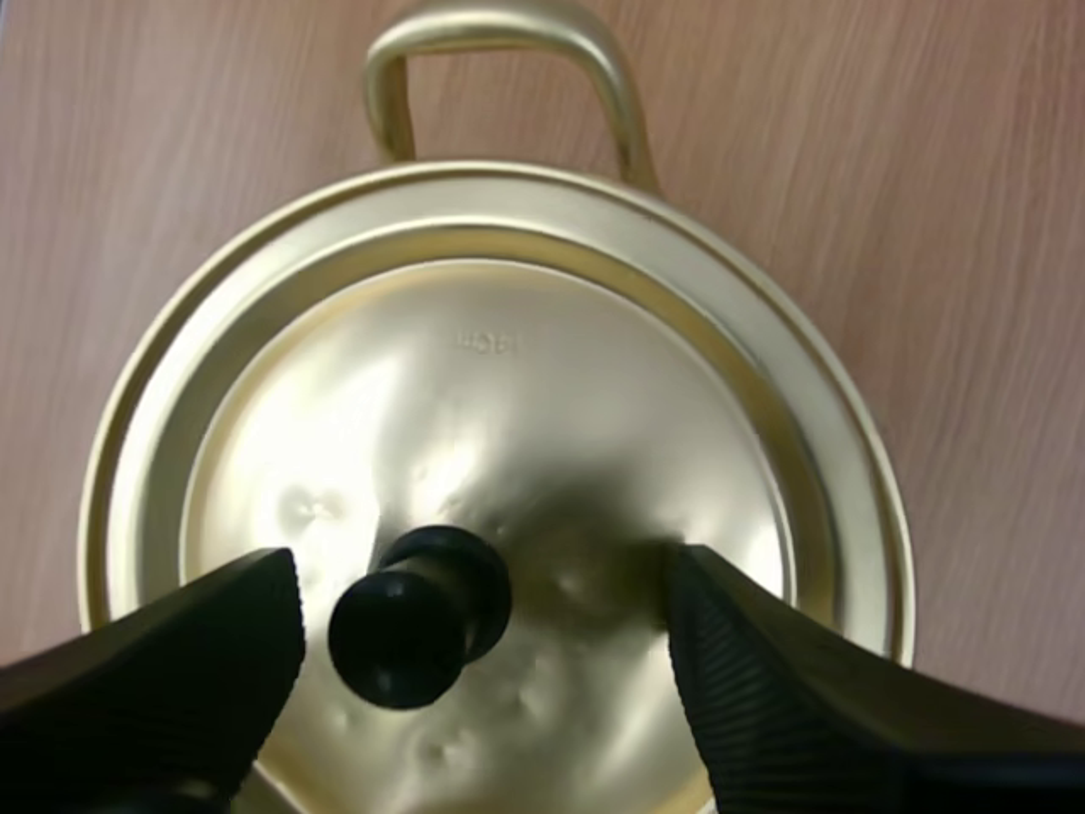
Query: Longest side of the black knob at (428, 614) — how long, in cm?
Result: The longest measurement of the black knob at (428, 614) is around 3.5 centimeters.
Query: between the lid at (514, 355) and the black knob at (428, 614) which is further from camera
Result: Of the pair the lid at (514, 355) and the black knob at (428, 614), the one farther out is the lid.
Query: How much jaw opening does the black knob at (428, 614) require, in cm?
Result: The breadth of the black knob at (428, 614) is about 2.1 centimeters.
